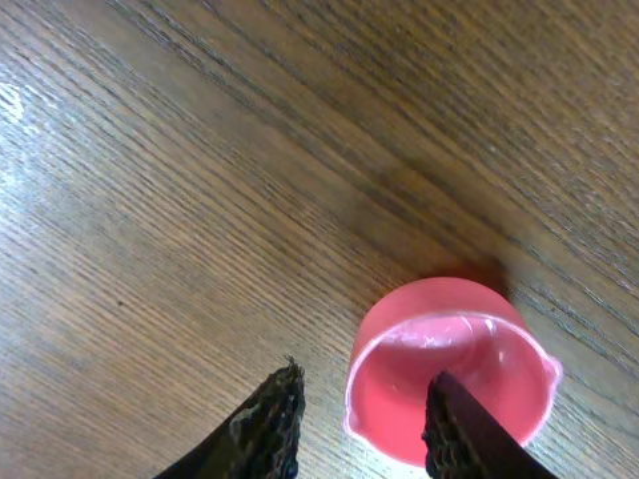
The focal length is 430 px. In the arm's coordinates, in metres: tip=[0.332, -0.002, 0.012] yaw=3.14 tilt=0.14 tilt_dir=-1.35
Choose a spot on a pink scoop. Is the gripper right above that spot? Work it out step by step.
Pink scoop: pixel (446, 338)
Where the gripper would land: (371, 343)
Error right in the image ≈ 0.019 m
Error up in the image ≈ 0.001 m
Image right, in the arm's axes = (cos(yaw), sin(yaw)) = (cos(3.14), sin(3.14)) = (-1.000, 0.002)
Image up, in the arm's axes = (-sin(yaw), cos(yaw)) = (-0.002, -1.000)
Move = error right × image right + error up × image up = 0.019 × (-1.000, 0.002) + 0.001 × (-0.002, -1.000) = (-0.019, -0.001) m
New position = tip + move = (0.332, -0.002) + (-0.019, -0.001) = (0.313, -0.003) m
Length of the move = √((-0.019)² + (-0.001)²) = 0.019 m
Lined up (within 0.02 m)? 0.019 < 0.02, so yes
